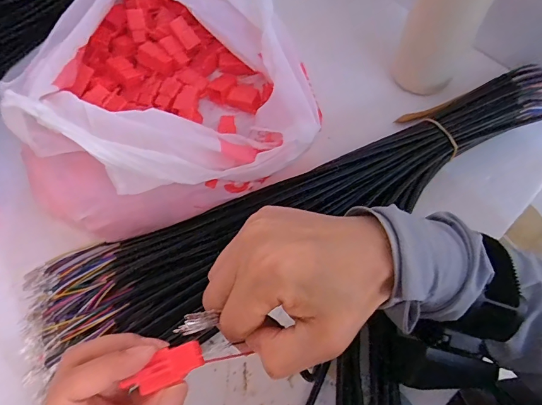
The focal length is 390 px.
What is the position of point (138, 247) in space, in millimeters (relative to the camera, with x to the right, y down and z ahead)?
(-108, 37, 320)

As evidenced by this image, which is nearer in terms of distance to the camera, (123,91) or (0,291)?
(0,291)

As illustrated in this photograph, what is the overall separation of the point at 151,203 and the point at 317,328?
6.93 inches

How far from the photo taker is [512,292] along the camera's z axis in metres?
0.228

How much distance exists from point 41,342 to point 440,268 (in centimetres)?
27.2

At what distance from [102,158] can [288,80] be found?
0.165 meters

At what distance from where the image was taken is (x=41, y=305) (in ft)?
0.951

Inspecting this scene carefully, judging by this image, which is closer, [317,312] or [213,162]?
[317,312]

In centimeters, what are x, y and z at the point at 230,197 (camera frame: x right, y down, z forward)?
(-3.3, -0.4, 32.4)

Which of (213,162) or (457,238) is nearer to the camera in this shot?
(457,238)

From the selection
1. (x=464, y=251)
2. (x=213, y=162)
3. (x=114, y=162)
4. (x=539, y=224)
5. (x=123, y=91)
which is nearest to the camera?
(x=464, y=251)

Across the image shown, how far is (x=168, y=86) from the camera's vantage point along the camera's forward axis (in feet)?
1.292

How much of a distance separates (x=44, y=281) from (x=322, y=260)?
23.6cm

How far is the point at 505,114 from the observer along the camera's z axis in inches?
14.08

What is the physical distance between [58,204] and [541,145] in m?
0.443

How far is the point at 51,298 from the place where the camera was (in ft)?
0.960

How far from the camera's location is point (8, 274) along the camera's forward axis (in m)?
0.326

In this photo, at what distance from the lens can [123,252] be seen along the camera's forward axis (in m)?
0.318

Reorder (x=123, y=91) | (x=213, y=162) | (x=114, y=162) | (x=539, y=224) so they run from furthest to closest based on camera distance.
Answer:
(x=123, y=91)
(x=539, y=224)
(x=213, y=162)
(x=114, y=162)

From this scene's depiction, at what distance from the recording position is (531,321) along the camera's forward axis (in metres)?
0.241

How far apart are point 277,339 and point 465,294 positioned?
11.6 cm

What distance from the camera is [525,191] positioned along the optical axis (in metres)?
0.366

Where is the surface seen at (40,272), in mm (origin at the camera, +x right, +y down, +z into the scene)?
(-188, 58, 321)
